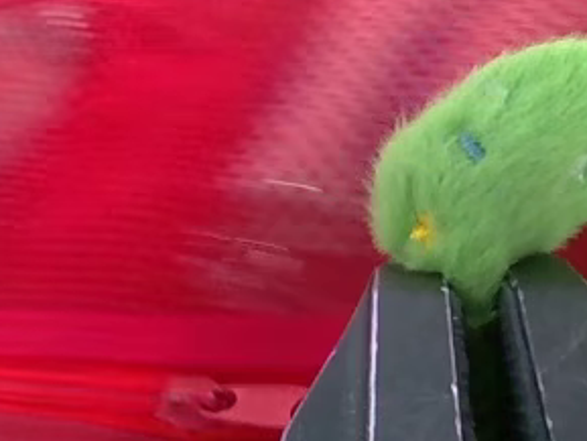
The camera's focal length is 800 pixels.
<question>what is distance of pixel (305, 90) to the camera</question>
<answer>Close to 16 centimetres.</answer>
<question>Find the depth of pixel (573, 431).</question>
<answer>The depth is 6 centimetres.</answer>
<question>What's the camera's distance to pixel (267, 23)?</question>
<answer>It's 19 centimetres away.</answer>
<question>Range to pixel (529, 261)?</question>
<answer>It's roughly 8 centimetres from the lens.</answer>
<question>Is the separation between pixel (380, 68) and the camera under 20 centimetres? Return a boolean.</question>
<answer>true</answer>
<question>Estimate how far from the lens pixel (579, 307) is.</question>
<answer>I'd estimate 7 centimetres.</answer>
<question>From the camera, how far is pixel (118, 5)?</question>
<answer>22 centimetres, roughly.</answer>
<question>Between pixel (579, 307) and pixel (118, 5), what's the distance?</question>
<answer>Somewhere around 17 centimetres.</answer>
